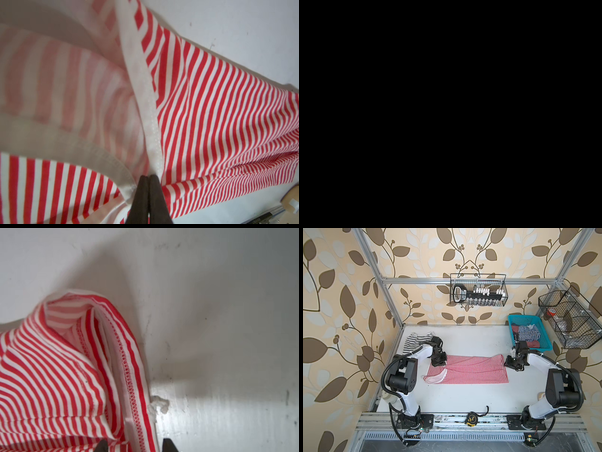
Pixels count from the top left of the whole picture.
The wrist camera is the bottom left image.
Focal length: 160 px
The stitched hem at pixel (138, 407) lies roughly 1.4in from the fingertips.
